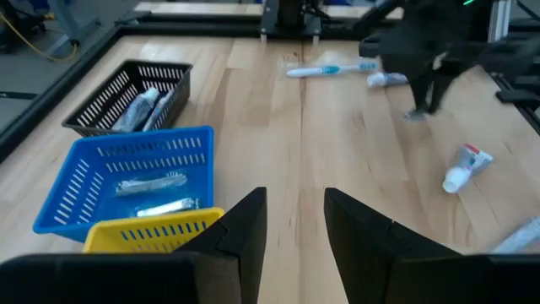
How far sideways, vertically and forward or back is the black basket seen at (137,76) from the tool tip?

22.3 centimeters left, 2.5 centimeters up, 34.7 centimeters forward

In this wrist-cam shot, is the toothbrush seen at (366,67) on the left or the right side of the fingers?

right

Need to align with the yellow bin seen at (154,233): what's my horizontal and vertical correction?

11.6 centimeters left, 9.5 centimeters down

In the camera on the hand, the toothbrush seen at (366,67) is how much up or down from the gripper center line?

3.6 centimeters up

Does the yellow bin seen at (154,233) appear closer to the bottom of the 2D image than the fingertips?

yes

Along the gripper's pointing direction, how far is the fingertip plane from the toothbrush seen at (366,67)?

41.0 centimeters

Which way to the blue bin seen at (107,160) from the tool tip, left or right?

left

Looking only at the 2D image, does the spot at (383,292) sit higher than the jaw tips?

no

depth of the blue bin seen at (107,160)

31.8 centimeters

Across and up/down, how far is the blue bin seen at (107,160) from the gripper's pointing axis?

20.4 centimeters left, 5.9 centimeters down

